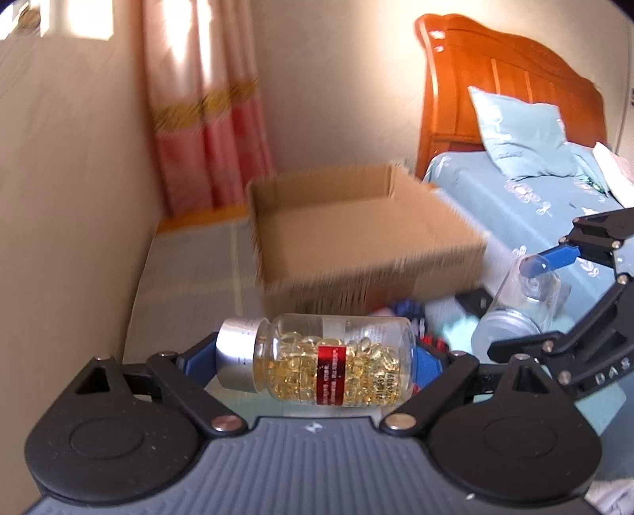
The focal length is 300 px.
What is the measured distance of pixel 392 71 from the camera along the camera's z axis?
0.99 m

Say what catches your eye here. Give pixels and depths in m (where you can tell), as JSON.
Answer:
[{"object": "pillow", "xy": [523, 135], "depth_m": 0.925}, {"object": "clear capsule bottle", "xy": [341, 365]}]

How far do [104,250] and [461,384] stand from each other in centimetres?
37.3

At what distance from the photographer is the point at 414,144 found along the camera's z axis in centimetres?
122.4

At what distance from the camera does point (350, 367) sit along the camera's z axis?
118mm

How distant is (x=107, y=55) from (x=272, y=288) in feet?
1.37

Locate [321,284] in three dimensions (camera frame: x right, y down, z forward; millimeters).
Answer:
(7, 16, 256)

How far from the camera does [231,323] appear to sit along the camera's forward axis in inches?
5.09

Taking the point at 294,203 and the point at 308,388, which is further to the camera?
the point at 294,203

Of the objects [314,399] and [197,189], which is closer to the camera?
[314,399]

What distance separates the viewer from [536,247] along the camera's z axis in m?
0.63

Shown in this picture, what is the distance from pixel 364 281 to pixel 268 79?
98.0 centimetres

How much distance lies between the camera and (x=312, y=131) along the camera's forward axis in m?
1.09

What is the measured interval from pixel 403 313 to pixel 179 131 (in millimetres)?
489

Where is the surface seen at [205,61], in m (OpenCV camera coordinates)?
(-0.194, -0.365, 0.410)

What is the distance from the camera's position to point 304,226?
1.421 ft

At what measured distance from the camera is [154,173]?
0.51 meters

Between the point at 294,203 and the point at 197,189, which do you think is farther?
the point at 197,189
